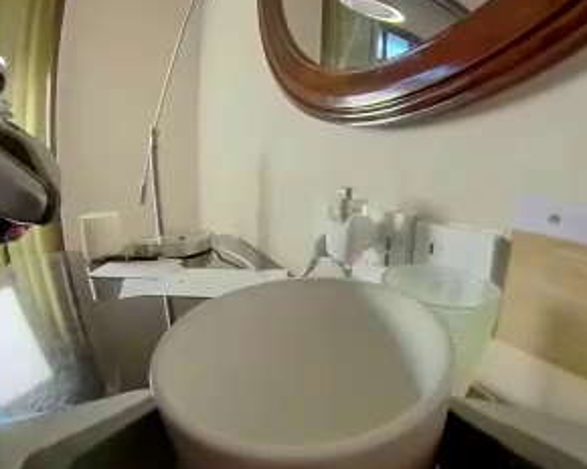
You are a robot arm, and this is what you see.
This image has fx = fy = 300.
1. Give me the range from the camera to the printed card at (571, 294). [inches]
7
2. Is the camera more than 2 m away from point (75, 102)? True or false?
False.
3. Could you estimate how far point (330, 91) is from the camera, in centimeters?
37
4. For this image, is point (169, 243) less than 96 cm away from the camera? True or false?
True.
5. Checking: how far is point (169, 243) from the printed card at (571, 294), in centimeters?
67
